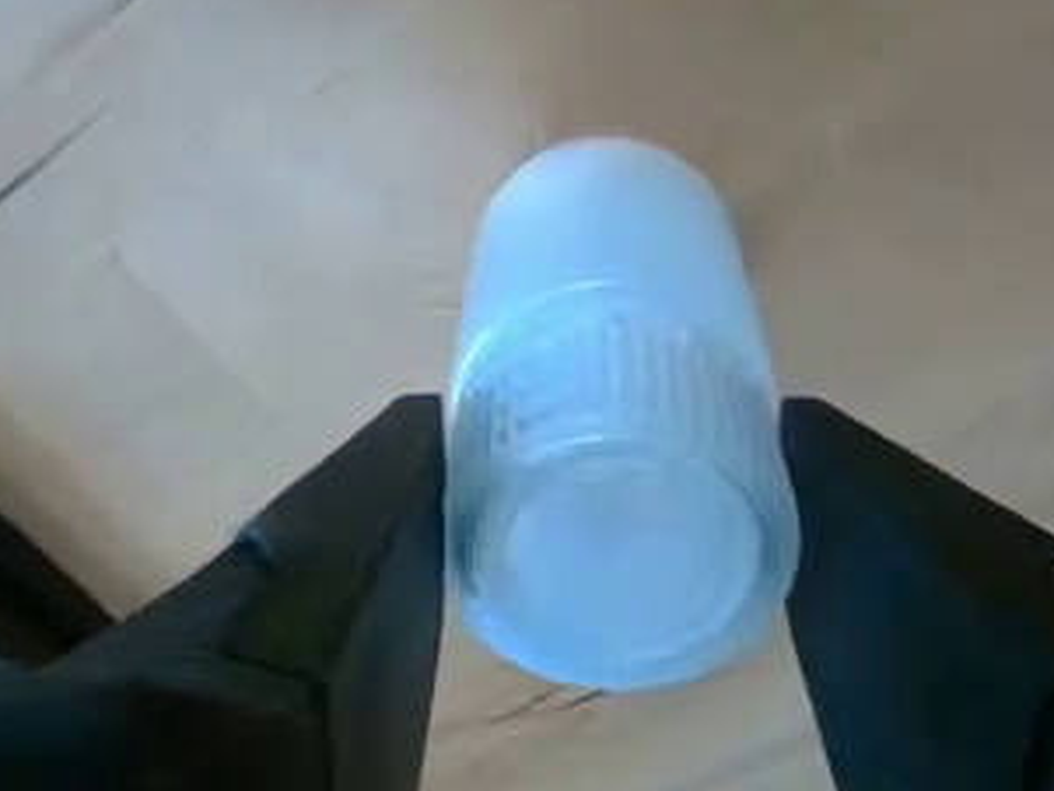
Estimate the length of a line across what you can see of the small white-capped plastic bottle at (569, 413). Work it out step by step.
Physical size: about 2.9 cm
Edges: (446, 413), (779, 413)
Size in pixels = 779 - 446 = 333 px
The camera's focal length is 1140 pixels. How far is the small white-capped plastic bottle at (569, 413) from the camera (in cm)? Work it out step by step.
Distance from the camera = focal length * physical size / size in pixels = 1140 * 2.9 / 333 = 9.9 cm
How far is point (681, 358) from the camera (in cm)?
9.8
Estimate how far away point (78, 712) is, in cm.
3.4
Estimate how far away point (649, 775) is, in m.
0.196
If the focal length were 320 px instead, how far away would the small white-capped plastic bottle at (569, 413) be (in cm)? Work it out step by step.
Distance from the camera = focal length * physical size / size in pixels = 320 * 2.9 / 333 = 2.8 cm
